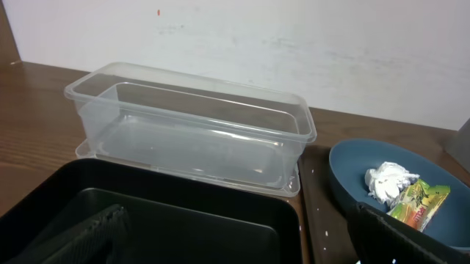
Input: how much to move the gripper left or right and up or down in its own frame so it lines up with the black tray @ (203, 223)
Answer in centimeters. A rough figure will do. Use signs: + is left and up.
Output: 4, -15
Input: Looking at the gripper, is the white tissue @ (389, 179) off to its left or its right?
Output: right
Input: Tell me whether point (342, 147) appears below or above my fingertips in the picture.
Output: Above
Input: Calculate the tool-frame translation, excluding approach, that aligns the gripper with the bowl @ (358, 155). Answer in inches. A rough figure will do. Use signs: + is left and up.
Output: -8, -5
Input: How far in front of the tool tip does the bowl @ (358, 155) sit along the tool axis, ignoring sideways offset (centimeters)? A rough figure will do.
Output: 27
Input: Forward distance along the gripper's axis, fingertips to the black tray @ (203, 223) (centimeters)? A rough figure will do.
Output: 13
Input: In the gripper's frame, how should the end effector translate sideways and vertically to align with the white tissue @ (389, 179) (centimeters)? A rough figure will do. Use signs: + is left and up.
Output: -22, -14
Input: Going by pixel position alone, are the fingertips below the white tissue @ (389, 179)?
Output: Yes
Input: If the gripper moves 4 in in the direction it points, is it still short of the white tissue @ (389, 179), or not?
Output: Yes
